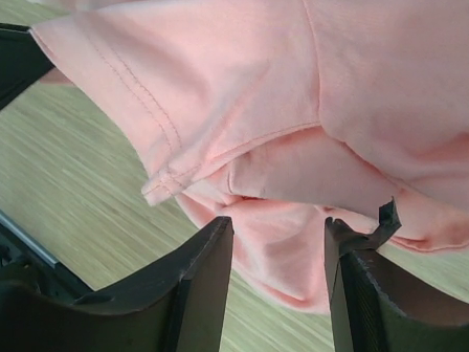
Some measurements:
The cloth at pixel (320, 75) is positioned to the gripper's right.
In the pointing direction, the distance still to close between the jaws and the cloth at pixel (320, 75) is 4.4 centimetres.
